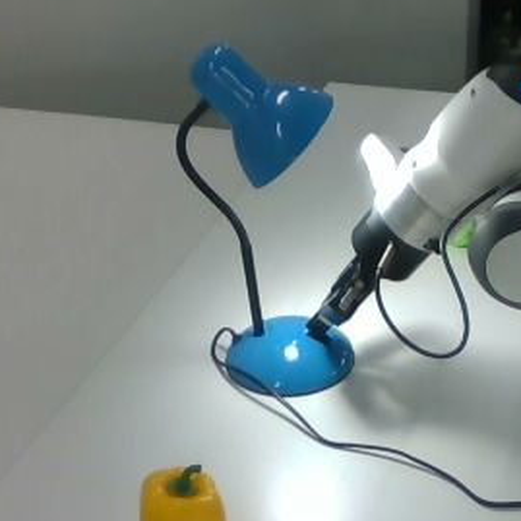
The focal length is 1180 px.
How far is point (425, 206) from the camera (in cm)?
108.1
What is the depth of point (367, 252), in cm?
114.4
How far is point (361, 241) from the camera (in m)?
1.146
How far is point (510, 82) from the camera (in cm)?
101.9
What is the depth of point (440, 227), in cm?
109.6
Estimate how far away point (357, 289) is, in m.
1.166
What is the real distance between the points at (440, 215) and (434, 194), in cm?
2.2
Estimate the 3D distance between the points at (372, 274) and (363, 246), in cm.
2.8
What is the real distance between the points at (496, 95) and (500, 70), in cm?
3.7
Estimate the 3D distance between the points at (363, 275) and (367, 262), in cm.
1.6
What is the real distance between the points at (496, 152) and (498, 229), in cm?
8.1
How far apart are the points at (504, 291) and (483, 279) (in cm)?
2.5
